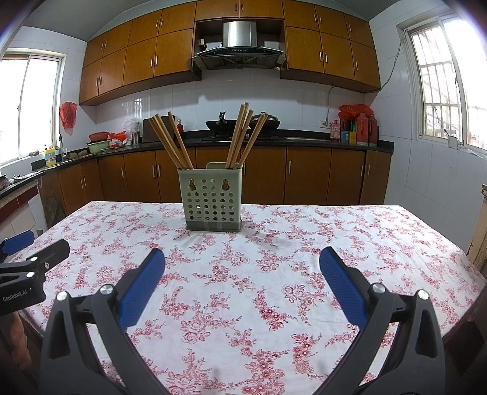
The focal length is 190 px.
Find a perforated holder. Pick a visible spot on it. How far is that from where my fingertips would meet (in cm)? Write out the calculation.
Where the fingertips would meet: at (244, 249), depth ≈ 12.9 cm
Perforated holder: at (210, 191), depth ≈ 38.5 cm
Forward = object depth − fingertip depth = 38.5 − 12.9 = 25.6 cm
Right of the fingertips ≈ -6.8 cm
Down from the fingertips ≈ -5.1 cm
Total distance = √(forward² + right² + down²) = √(25.6² + (-6.8)² + (-5.1)²) = 27.0 cm
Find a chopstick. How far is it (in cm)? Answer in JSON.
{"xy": [185, 152], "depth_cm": 34.6}
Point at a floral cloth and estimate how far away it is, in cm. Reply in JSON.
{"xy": [242, 313], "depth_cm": 21.3}
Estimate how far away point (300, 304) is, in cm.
22.2
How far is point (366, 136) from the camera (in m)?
1.59
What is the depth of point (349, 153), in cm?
148.6
